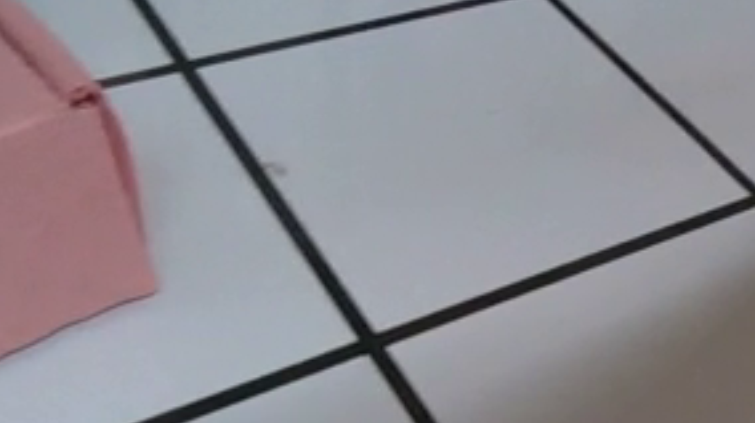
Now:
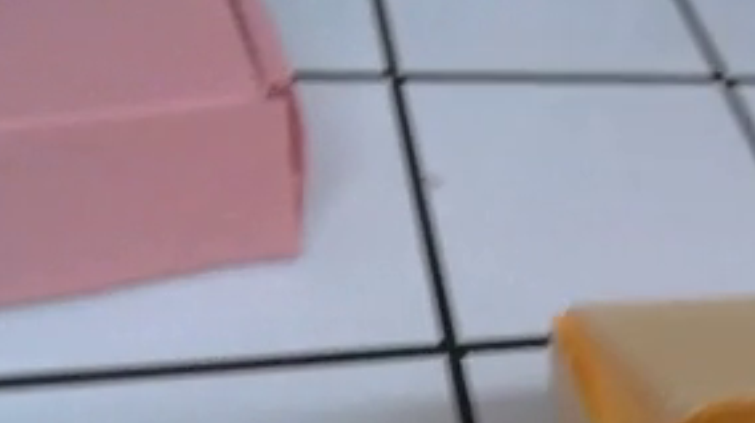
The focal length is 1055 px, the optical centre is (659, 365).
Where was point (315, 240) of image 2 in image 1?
[168, 268]
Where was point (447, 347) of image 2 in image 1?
[366, 343]
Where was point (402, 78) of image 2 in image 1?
[194, 64]
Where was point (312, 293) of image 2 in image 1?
[188, 327]
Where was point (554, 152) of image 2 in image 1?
[395, 104]
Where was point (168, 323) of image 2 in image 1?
[30, 408]
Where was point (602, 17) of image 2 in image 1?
out of view
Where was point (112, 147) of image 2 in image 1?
out of view
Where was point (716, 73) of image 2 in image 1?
out of view
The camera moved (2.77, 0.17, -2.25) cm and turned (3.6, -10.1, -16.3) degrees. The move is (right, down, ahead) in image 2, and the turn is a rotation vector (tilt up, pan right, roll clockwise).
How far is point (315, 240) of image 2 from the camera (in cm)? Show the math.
Same point in image 1: (168, 268)
Lens distortion: small
Without the rotation = (168, 268) rotated by (-3.6, 10.1, 16.3) degrees = (413, 238)
Shift in x = 413 − 315 = 98 px
Pixels from centre = 413 − 659 = -246 px
Depth = (focal length × move right − pixels from centre × move ahead) / shift = (1055 × 2.77 − (-246) × (-2.25)) / 98 = (2922.35 − 553.5) / 98 = 2368.85 / 98 = 24.2 cm
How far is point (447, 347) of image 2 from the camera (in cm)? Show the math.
Same point in image 1: (366, 343)
Lens distortion: small
Without the rotation = (366, 343) rotated by (-3.6, 10.1, 16.3) degrees = (565, 355)
Shift in x = 565 − 447 = 118 px
Pixels from centre = 565 − 659 = -94 px
Depth = (focal length × move right − pixels from centre × move ahead) / shift = (1055 × 2.77 − (-94) × (-2.25)) / 118 = (2922.35 − 211.5) / 118 = 2710.85 / 118 = 23.0 cm
